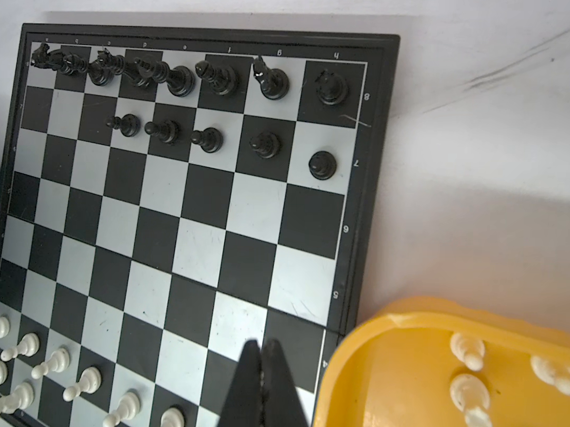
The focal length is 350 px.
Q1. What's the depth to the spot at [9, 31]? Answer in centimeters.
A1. About 31.1cm.

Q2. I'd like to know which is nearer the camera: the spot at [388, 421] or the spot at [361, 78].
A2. The spot at [361, 78].

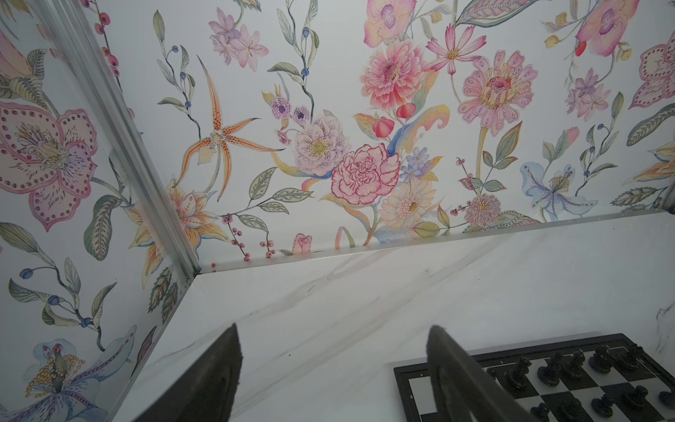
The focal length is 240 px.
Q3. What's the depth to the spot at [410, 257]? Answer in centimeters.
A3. About 52.8cm.

